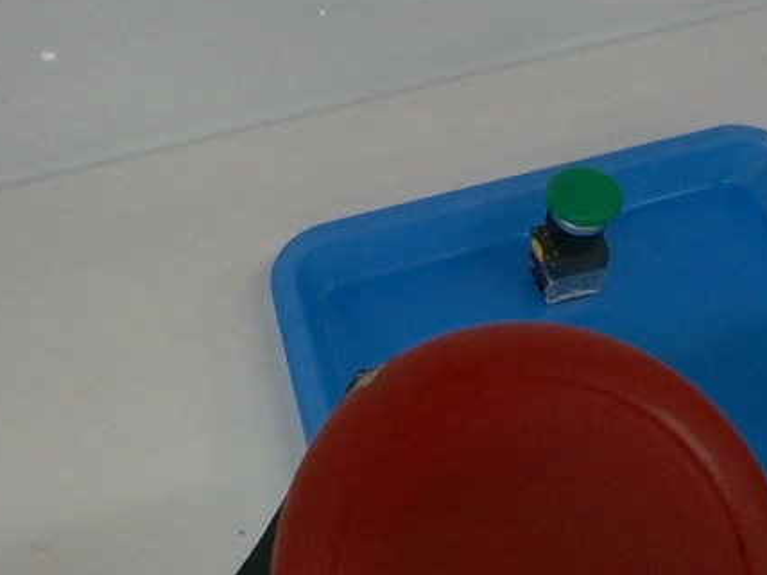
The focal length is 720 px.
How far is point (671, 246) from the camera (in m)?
0.431
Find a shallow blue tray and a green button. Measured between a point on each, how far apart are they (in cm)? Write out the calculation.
Shallow blue tray: at (751, 280), depth ≈ 41.4 cm
Green button: at (585, 196), depth ≈ 35.5 cm
Offset across the image ≈ 12.0 cm
Depth offset = 41.4 - 35.5 = 5.9 cm
Distance = √(offset across the image² + depth offset²) = √(12.0² + 5.9²) = 13.4 cm
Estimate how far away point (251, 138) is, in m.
0.503
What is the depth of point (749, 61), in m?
0.552
